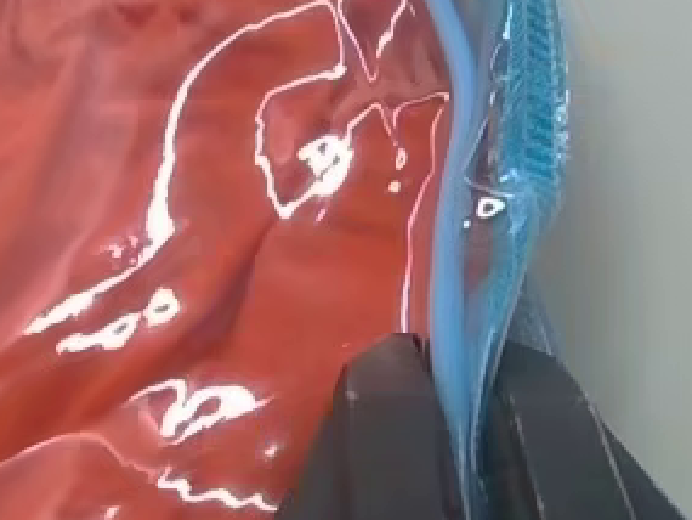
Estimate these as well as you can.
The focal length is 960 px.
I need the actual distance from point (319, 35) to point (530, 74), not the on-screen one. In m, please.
0.037

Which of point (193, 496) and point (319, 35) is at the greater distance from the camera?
point (319, 35)

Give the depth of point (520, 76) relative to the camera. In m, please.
0.110

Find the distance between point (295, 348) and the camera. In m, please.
0.106

